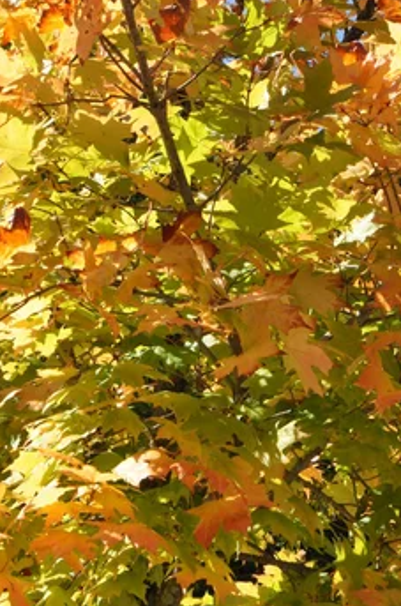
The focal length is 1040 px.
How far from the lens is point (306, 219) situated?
2.75 meters

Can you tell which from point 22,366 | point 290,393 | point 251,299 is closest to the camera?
point 251,299

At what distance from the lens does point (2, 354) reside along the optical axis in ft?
11.3

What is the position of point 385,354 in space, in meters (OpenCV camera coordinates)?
(0.48, 0.13, 2.71)

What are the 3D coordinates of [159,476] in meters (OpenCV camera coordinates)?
(-0.09, 0.38, 2.29)

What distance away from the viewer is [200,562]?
2640 millimetres

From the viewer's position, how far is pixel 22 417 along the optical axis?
284 centimetres

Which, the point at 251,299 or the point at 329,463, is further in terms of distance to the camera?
the point at 329,463

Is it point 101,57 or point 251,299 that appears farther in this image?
point 101,57

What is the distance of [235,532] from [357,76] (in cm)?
113

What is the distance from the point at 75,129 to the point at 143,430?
2.48 ft

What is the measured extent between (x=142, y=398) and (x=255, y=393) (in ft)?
1.93

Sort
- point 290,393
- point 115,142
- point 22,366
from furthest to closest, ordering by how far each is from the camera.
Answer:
point 22,366 > point 290,393 > point 115,142

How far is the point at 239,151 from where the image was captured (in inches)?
101

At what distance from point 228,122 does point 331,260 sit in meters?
0.60

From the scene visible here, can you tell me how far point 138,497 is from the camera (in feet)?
8.14

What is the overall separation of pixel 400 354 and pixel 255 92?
810 millimetres

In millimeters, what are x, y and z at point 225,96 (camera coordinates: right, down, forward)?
(63, -527, 2705)

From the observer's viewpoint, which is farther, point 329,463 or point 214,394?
point 329,463

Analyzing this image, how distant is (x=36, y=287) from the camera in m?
2.44

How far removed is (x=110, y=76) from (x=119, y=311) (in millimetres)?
739

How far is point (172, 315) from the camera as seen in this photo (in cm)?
244

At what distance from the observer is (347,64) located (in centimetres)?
256
